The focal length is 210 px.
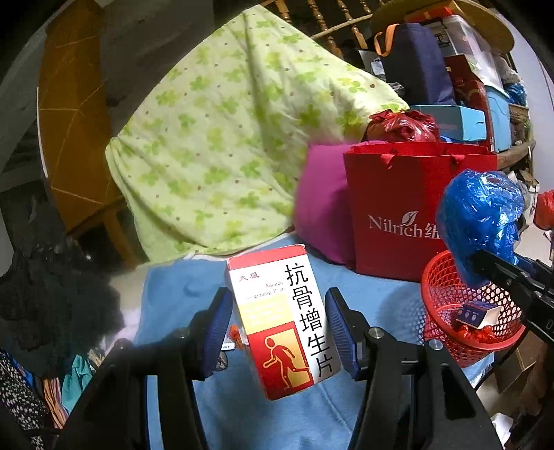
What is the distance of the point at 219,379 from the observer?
0.373 m

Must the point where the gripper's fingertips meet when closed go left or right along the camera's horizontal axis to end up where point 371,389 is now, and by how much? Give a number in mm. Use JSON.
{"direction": "right", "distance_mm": 28}

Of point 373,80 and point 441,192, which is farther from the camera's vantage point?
point 373,80

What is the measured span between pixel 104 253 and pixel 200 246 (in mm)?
587

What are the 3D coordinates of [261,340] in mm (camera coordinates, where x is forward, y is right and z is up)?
(93, -7, -49)

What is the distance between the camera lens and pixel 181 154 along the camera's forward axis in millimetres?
968

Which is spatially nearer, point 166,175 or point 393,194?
point 393,194

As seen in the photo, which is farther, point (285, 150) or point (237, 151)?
point (237, 151)

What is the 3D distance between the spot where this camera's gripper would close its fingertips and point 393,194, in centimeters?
33.5

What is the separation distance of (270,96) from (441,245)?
0.847m

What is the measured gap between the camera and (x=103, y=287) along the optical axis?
0.633 metres

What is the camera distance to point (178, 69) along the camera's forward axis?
81.6 centimetres

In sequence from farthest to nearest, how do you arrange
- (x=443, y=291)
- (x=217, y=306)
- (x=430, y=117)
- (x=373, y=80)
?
(x=373, y=80)
(x=430, y=117)
(x=443, y=291)
(x=217, y=306)

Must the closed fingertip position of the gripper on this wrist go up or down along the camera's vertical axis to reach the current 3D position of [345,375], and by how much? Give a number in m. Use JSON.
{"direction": "down", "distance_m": 0.212}

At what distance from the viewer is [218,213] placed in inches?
40.18

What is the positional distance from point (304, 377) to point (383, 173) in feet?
1.200

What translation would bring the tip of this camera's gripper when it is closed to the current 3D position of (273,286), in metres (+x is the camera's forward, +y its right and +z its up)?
(-0.025, -0.001, 0.010)

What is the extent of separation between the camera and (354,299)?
1.551ft

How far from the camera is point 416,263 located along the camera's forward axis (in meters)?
0.404

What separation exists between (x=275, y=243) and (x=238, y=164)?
1.523ft

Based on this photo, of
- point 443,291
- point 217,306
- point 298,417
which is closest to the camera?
point 217,306

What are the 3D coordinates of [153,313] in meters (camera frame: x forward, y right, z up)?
(0.639, -0.444, -0.275)

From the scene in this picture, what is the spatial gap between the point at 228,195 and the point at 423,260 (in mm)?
908

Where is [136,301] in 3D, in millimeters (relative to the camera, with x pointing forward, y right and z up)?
(705, -574, -263)

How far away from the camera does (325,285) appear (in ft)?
1.798

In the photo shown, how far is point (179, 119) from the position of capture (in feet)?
2.997

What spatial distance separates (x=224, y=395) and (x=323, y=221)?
0.513m
